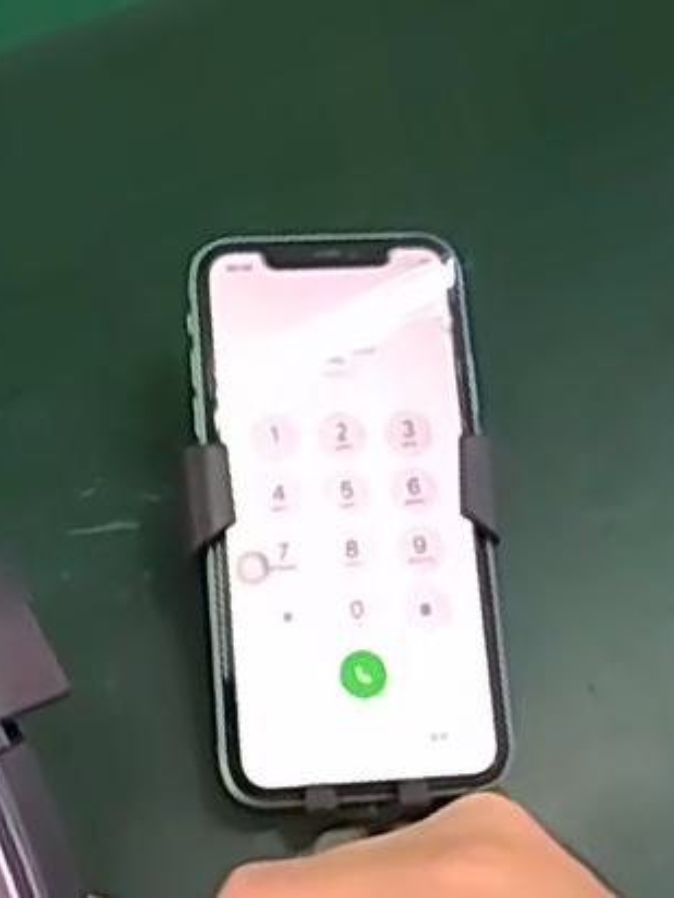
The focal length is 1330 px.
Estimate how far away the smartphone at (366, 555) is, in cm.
34.8
